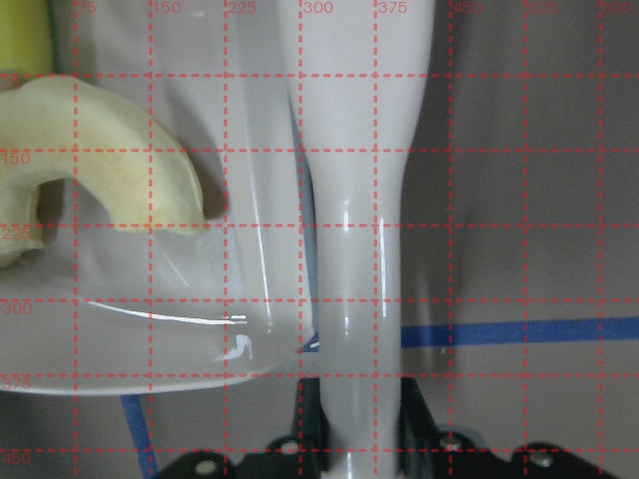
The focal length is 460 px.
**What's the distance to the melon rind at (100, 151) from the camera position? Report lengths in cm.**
The depth is 16.0 centimetres.

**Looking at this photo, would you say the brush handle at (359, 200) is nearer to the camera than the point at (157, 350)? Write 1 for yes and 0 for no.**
1

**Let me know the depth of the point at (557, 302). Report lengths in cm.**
18.3 centimetres from the camera.

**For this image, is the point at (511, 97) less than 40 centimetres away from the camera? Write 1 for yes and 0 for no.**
1

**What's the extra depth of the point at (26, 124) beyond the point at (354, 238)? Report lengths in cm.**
4.3 centimetres behind.

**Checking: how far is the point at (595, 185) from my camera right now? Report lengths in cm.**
I'd estimate 16.7 centimetres.

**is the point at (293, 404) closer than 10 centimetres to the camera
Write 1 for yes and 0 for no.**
0

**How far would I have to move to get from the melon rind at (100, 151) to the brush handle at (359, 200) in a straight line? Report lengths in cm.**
9.8 centimetres

